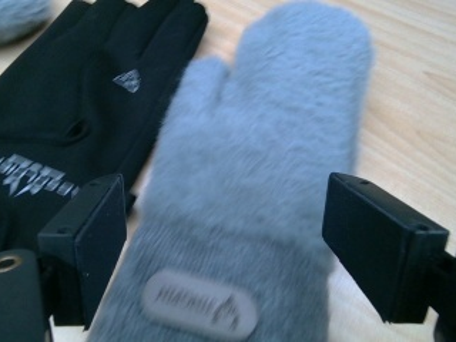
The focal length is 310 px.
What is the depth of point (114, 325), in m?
0.102
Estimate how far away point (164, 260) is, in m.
0.118
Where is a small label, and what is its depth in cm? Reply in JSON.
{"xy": [207, 308], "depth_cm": 10.1}
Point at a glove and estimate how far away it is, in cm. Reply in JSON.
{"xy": [221, 275], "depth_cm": 11.1}
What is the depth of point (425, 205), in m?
0.163
